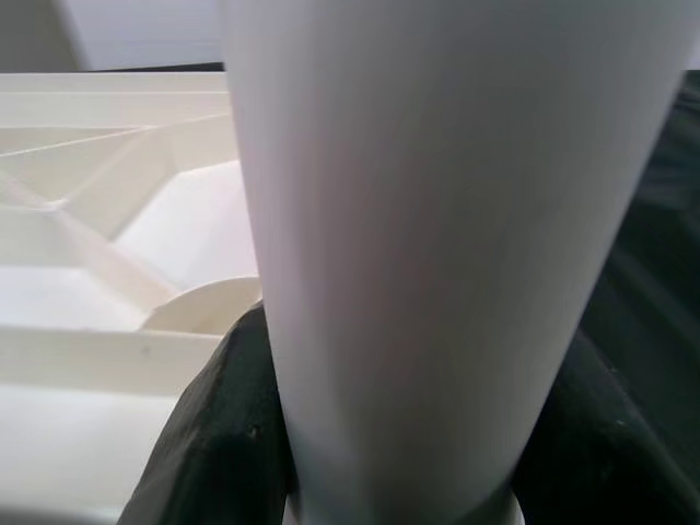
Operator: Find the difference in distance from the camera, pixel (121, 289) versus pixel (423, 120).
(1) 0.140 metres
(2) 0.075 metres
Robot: 1
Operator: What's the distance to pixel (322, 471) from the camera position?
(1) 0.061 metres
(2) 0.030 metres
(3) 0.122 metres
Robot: 1
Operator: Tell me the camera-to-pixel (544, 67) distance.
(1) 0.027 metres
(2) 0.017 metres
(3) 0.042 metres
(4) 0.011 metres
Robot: 3
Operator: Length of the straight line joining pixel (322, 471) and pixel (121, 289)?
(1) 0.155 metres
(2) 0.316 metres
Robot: 1
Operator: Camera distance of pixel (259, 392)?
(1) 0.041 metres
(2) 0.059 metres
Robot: 2
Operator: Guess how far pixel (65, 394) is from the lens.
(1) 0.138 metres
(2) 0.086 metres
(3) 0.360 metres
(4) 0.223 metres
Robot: 1
